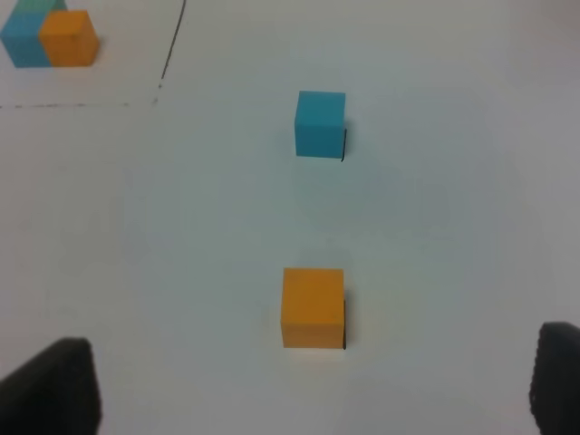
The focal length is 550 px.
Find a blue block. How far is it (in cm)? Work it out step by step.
Position in the image: (319, 123)
Edges: (318, 157), (322, 91)
Size in the image = sqrt((322 - 318)^2 + (157 - 91)^2) = 66 px
True size ≈ 5.7 cm
Distance from the camera = focal length * true size / size in the image = 550 * 5.7 / 66 = 47.5 cm
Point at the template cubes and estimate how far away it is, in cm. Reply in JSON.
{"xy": [50, 39], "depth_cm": 55.5}
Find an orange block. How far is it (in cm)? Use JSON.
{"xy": [314, 305], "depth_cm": 35.9}
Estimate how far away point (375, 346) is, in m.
0.380
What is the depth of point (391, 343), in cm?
38.1
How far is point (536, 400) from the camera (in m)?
0.119
